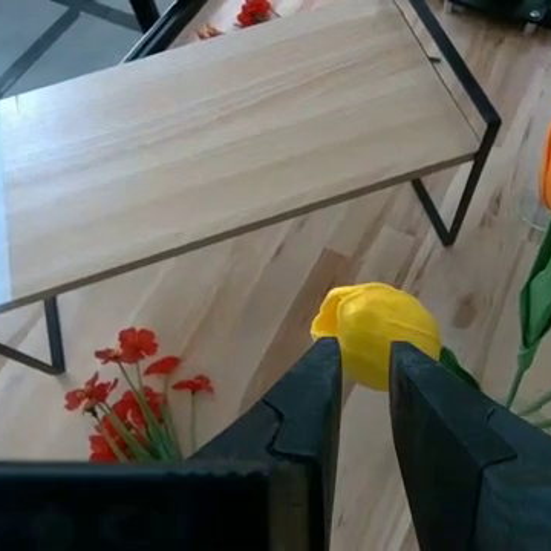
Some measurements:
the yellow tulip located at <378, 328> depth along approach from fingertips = 4 centimeters
